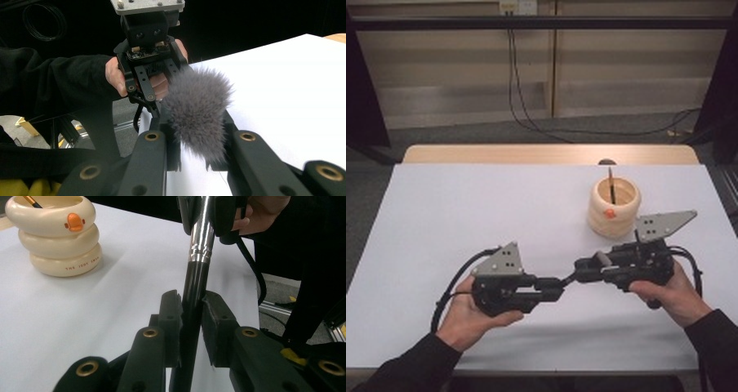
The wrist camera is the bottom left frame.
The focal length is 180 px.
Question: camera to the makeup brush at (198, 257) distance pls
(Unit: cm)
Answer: about 9.2 centimeters

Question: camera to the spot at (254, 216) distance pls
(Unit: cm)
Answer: about 20.6 centimeters

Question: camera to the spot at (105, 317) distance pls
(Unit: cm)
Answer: about 22.4 centimeters

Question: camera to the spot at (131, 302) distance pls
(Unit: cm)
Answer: about 24.9 centimeters

